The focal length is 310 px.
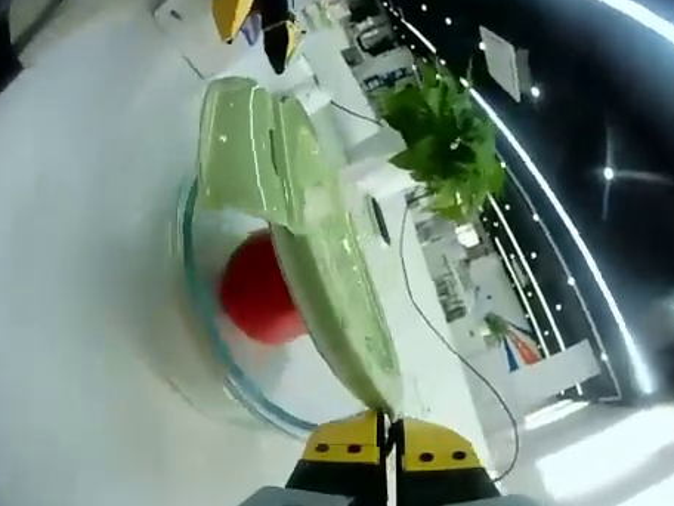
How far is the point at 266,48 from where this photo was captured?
0.241 m

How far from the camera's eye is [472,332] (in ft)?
9.414

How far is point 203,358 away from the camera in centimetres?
15.5

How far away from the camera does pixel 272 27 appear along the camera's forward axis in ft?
0.768

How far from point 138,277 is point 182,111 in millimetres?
142

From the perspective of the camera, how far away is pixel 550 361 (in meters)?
4.037

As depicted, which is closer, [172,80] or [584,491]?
[172,80]

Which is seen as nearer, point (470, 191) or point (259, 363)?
point (259, 363)

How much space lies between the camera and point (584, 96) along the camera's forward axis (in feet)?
7.144

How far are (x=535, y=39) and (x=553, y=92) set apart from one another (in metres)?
0.698

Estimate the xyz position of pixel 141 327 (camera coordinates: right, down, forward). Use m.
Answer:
(-0.097, 0.033, 0.127)

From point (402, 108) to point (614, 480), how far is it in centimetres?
300.1

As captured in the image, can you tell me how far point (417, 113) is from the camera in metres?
0.520

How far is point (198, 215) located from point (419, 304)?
643 mm

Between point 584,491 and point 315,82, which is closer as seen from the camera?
point 315,82

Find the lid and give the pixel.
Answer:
(312, 243)

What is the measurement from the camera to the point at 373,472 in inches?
2.61

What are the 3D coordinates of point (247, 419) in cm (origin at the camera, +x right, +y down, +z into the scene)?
(-5.7, 9.5, 16.1)
